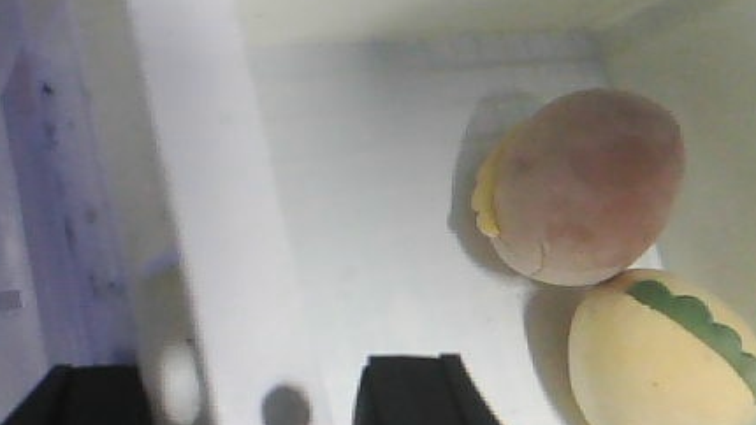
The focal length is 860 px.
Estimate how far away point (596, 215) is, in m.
0.343
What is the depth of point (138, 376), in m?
0.103
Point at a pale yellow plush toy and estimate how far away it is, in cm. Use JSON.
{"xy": [668, 369], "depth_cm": 33.5}
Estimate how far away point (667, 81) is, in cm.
43.8
